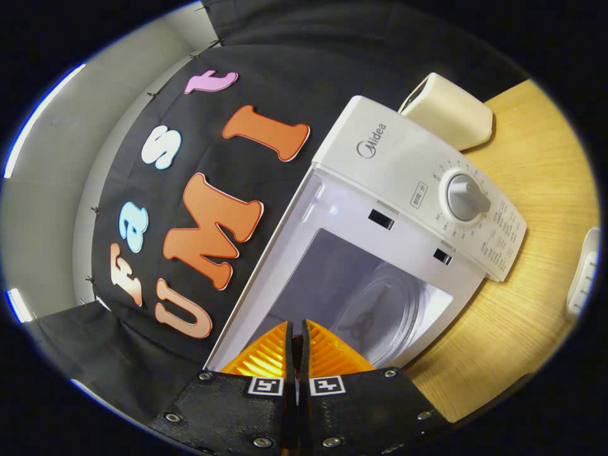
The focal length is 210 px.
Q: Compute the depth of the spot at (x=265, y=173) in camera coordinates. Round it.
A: 59 centimeters
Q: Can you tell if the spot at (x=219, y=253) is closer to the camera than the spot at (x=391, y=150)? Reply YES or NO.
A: NO
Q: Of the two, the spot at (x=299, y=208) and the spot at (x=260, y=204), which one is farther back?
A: the spot at (x=260, y=204)
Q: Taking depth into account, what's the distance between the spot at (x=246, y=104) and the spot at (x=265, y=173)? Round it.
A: 33 centimeters
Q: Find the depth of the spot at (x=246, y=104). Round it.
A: 58 centimeters
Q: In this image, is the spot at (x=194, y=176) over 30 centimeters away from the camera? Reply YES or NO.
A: YES
